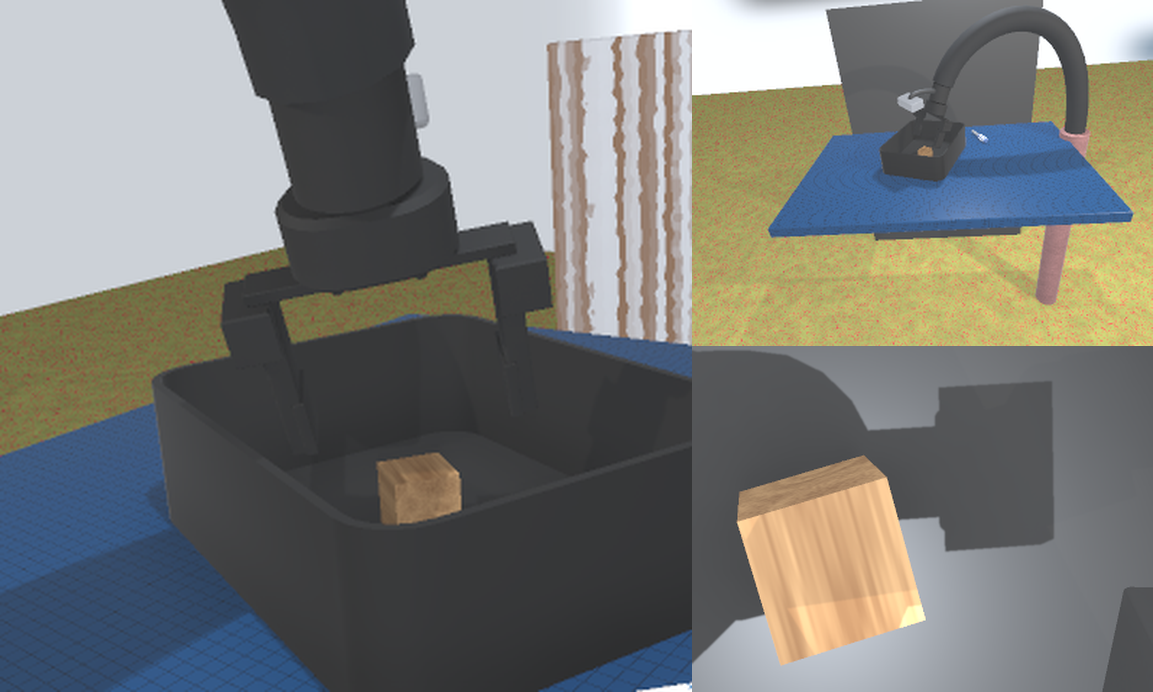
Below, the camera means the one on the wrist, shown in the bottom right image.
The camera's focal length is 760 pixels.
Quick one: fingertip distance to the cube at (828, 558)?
About 0.028 meters.
